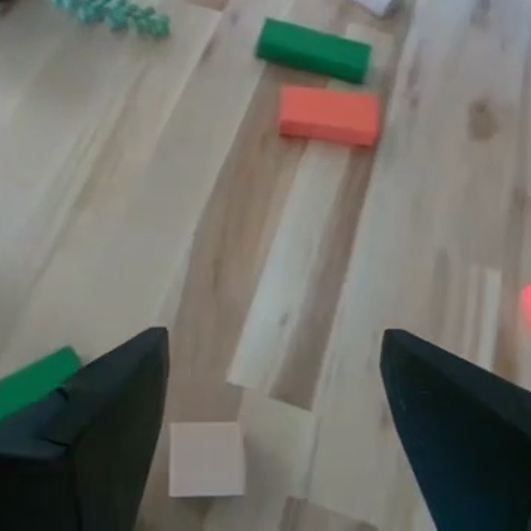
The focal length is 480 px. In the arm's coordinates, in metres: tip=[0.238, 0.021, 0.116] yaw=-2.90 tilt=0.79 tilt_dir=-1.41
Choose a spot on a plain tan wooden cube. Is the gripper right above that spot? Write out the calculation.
Plain tan wooden cube: pixel (205, 459)
Going straight down, the gripper lands at: (241, 426)
Offset right in the picture ≈ -0.016 m
Offset up in the picture ≈ -0.017 m
Picture right, in the arm's axes = (cos(yaw), sin(yaw)) = (cos(-2.90), sin(-2.90)) = (-0.971, -0.239)
Picture up, in the arm's axes = (-sin(yaw), cos(yaw)) = (0.239, -0.971)
Move = offset right · picture right + offset up · picture up = -0.016 · (-0.971, -0.239) + (-0.017) · (0.239, -0.971) = (0.011, 0.020) m
Target = tip + move = (0.238, 0.021) + (0.011, 0.020) = (0.249, 0.041) m
Distance to move = √(0.011² + 0.020²) = 0.023 m
Lined up (within 0.02 m)? 0.023 ≥ 0.02, so no
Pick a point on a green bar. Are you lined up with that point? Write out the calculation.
Green bar: pixel (298, 46)
Going straight down, the gripper lands at: (241, 426)
Offset right in the picture ≈ 0.037 m
Offset up in the picture ≈ 0.239 m
Picture right, in the arm's axes = (cos(yaw), sin(yaw)) = (cos(-2.90), sin(-2.90)) = (-0.971, -0.239)
Picture up, in the arm's axes = (-sin(yaw), cos(yaw)) = (0.239, -0.971)
Move = offset right · picture right + offset up · picture up = 0.037 · (-0.971, -0.239) + 0.239 · (0.239, -0.971) = (0.021, -0.241) m
Target = tip + move = (0.238, 0.021) + (0.021, -0.241) = (0.259, -0.220) m
Distance to move = √(0.021² + (-0.241)²) = 0.242 m
Lined up (within 0.02 m)? 0.242 ≥ 0.02, so no
